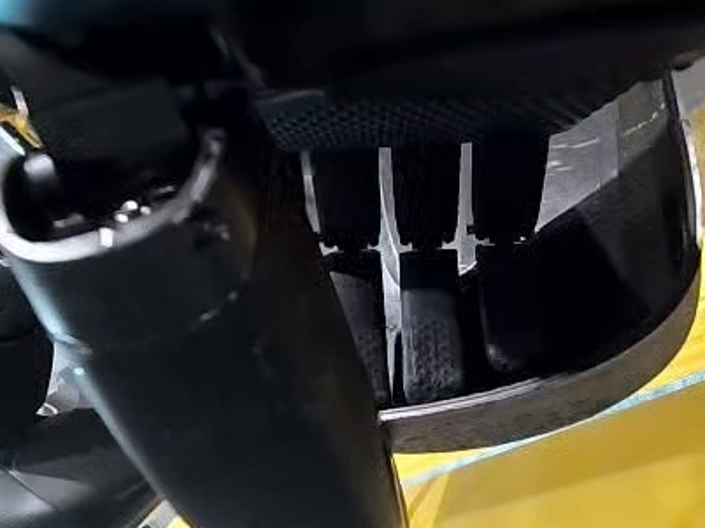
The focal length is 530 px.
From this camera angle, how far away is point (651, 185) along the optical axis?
109 millimetres

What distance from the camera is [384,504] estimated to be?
73mm

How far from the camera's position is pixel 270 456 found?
6.4 cm

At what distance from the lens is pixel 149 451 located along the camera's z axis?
62 millimetres

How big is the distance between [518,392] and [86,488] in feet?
0.60

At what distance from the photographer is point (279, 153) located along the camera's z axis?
6.3 centimetres

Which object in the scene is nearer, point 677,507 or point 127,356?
point 127,356

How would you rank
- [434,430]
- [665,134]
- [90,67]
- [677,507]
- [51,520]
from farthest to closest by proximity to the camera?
[677,507] → [51,520] → [665,134] → [434,430] → [90,67]

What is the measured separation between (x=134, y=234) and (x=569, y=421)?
0.08m

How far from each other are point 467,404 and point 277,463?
0.03 metres

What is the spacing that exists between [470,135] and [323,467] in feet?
0.15

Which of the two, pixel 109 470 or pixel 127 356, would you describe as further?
pixel 109 470

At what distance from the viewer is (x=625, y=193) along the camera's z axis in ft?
0.38

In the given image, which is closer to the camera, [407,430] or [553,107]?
[553,107]

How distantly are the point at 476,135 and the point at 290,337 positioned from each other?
32mm

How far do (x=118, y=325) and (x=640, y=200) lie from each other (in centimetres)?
10.1

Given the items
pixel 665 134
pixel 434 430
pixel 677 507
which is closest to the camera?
pixel 434 430

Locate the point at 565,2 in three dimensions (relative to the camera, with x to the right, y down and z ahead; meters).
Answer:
(0.018, -0.021, 0.046)

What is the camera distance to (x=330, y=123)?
61 mm

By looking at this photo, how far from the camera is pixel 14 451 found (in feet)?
0.66

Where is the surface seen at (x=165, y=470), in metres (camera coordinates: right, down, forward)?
(-0.023, 0.026, 0.063)

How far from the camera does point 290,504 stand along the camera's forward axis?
0.07 m

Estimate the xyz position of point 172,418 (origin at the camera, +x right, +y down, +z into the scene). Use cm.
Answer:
(-2.1, 1.8, 6.0)
